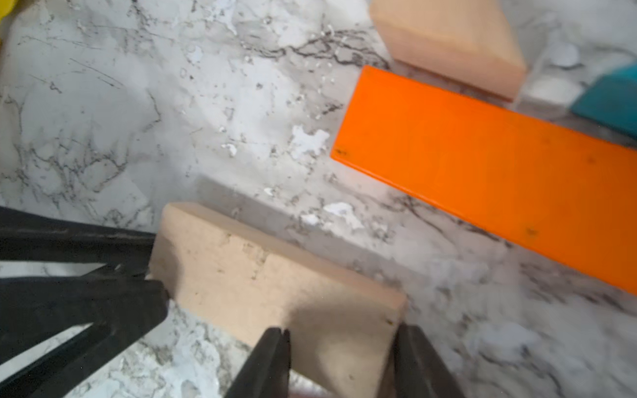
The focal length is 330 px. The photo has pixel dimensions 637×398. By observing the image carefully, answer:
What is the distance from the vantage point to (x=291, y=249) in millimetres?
109

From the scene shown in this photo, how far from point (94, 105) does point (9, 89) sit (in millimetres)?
73

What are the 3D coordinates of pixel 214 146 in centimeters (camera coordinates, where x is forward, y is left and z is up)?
(13.0, 4.1, 2.0)

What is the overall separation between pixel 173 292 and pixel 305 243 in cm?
4.6

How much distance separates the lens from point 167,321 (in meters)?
0.137

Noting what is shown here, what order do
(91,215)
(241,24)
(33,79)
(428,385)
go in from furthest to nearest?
1. (33,79)
2. (91,215)
3. (241,24)
4. (428,385)

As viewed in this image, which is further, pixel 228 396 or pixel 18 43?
pixel 18 43

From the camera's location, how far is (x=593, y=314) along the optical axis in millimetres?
83

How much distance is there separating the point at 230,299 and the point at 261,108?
6.2 centimetres

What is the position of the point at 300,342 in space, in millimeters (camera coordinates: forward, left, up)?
(97, 5, -37)

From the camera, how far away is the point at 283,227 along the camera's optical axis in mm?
118

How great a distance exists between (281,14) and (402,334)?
10.8 cm

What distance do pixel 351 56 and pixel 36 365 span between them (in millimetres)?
122

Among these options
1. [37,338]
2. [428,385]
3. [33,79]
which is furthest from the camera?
[33,79]

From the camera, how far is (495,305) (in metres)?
0.092

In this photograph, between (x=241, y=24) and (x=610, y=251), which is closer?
(x=610, y=251)

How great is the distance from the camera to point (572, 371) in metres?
0.085

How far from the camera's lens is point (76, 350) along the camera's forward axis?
0.096 m

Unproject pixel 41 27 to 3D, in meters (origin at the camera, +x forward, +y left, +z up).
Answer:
(0.177, 0.151, 0.087)

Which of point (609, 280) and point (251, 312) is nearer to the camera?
point (609, 280)

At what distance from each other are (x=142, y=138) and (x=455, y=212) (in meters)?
0.130

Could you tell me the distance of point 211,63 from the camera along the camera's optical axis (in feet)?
0.431

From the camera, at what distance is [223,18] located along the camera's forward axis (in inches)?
5.10
